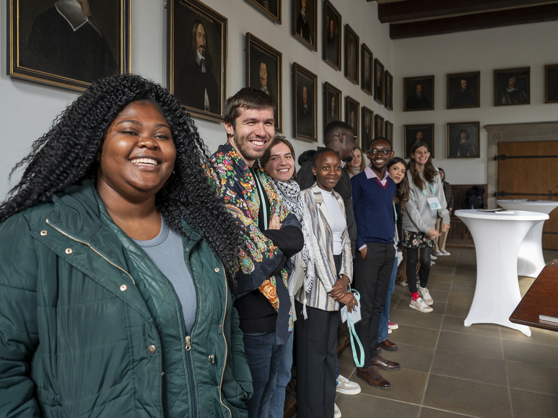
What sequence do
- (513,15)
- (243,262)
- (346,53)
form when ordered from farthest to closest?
(513,15) → (346,53) → (243,262)

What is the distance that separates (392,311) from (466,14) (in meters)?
8.97

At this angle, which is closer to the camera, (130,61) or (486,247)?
(130,61)

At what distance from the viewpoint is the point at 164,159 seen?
1.25 metres

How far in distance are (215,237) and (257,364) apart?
84cm

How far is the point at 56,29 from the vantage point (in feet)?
6.78

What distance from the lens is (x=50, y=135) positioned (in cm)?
122

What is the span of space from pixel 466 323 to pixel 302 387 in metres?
3.27

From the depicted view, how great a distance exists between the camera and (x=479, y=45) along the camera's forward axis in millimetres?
11039

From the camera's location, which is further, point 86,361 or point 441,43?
point 441,43

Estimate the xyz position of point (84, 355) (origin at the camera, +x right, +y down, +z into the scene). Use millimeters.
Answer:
(-507, 382, 1011)

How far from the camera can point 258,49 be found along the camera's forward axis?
14.1ft

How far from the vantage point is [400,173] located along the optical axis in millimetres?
4787

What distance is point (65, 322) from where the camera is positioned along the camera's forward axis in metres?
1.00

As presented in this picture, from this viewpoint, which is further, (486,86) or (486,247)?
(486,86)

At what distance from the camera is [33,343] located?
100 cm

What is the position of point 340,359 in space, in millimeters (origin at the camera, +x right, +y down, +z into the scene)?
(626, 1535, 4041)

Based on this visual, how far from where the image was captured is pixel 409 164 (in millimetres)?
5655

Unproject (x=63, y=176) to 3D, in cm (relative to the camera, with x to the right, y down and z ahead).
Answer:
(-64, -10, 114)

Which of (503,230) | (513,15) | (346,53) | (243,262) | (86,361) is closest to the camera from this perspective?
(86,361)

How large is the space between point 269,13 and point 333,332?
3604 millimetres

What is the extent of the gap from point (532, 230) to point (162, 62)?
7.33m

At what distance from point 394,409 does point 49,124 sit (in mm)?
3198
